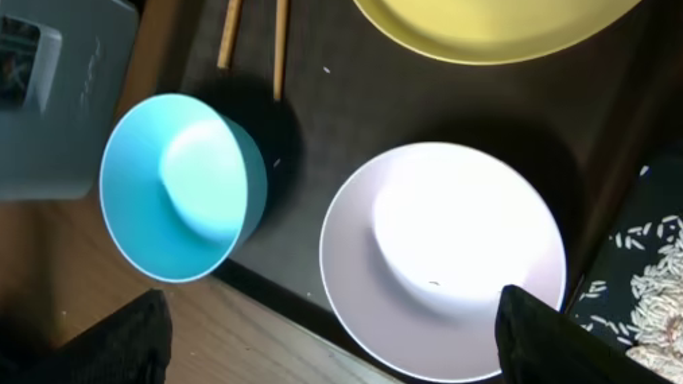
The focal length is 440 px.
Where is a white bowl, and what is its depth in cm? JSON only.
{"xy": [441, 231], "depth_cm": 25.3}
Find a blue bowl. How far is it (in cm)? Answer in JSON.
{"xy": [183, 169], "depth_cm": 32.7}
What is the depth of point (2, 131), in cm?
28.8
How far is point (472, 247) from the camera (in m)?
0.24
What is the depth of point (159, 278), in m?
0.28
